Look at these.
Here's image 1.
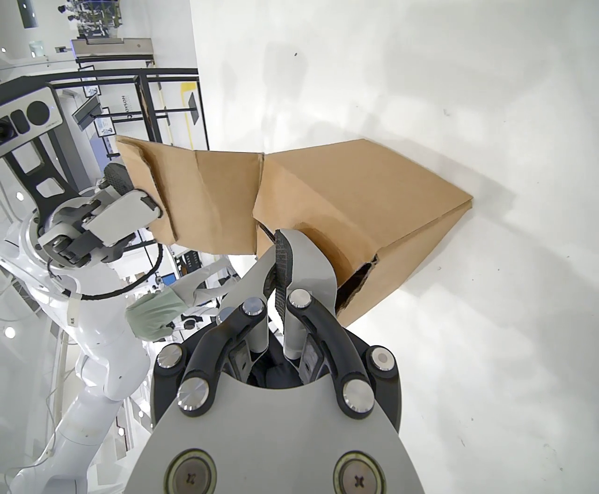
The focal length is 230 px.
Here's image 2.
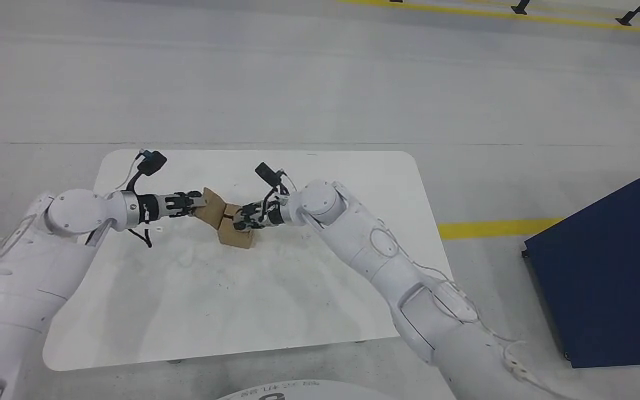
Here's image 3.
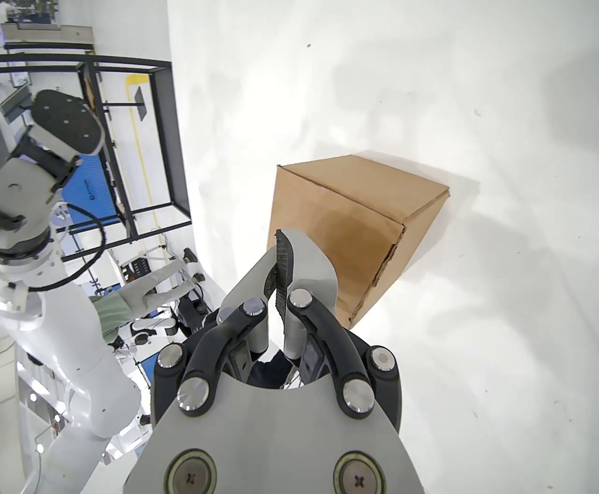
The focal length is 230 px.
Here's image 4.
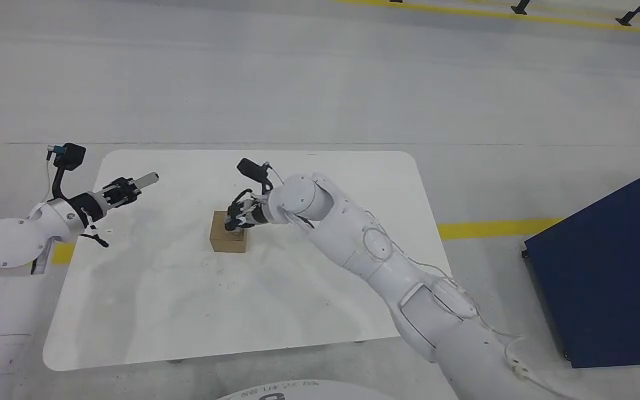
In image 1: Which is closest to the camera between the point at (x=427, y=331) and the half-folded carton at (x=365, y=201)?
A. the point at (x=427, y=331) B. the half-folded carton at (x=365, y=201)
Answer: B
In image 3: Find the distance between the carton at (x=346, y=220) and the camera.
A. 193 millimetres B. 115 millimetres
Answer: B
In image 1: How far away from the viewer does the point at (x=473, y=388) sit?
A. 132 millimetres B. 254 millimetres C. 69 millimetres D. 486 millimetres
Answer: A
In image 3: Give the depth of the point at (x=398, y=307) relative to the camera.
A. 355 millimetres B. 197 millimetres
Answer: B
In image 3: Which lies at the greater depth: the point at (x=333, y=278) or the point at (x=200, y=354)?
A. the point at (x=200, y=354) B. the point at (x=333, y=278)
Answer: B
